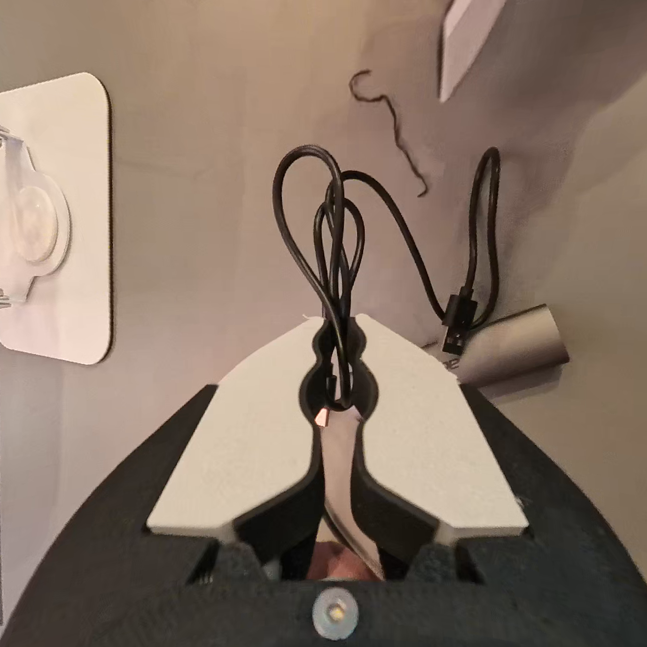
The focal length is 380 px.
Q: Guess how far the grey hub near x=517, y=348 is from the lens.
A: The distance from the camera to the grey hub near x=517, y=348 is 0.174 m.
Q: 0.1 m: is point x=514, y=13 farther than that from the camera? Write 1 for yes and 0 for no.
A: 1
Q: What is the distance between the grey hub near x=517, y=348 and point x=458, y=346, measured point to point?
A: The grey hub near x=517, y=348 and point x=458, y=346 sit about 0.027 m from each other.
Q: distance from camera to point x=631, y=253?
A: Point x=631, y=253 lies at roughly 0.165 m from the camera.
Q: Compare the depth of point x=63, y=288 and point x=489, y=113. Which is farther?
A: Checking point x=63, y=288 against point x=489, y=113, the farther from the camera turns out to be point x=63, y=288.
Q: Between point x=514, y=13 and point x=27, y=301, how far is it?
A: As the crow flies, point x=27, y=301 to point x=514, y=13 is 0.419 m.
